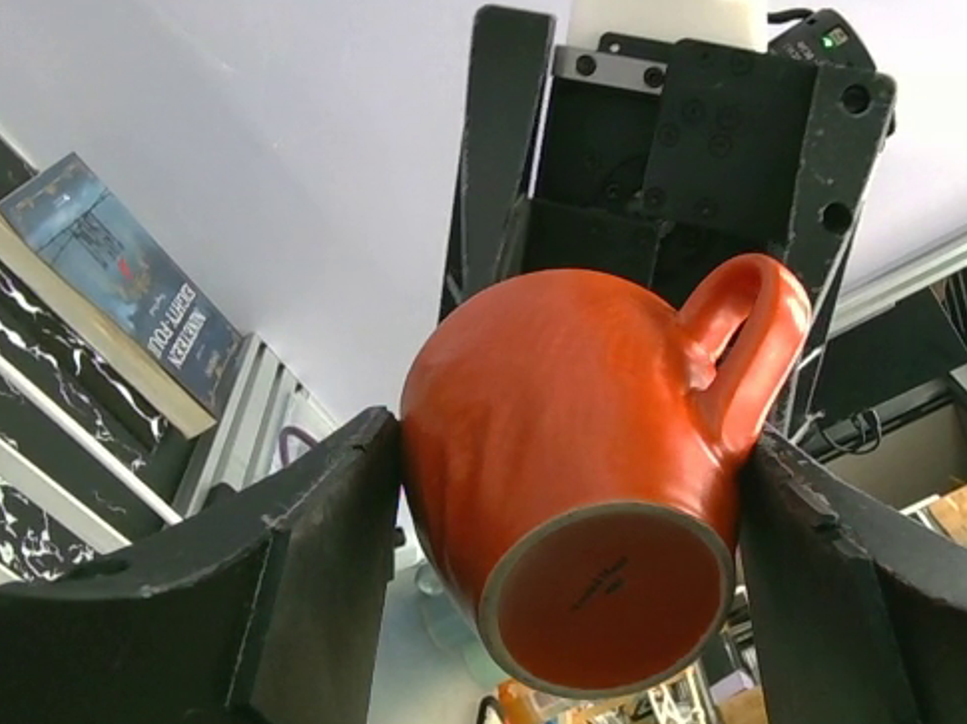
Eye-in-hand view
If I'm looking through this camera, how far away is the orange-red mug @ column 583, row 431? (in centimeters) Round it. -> It's about 11 cm away.
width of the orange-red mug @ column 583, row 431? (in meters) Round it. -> About 0.06 m across.
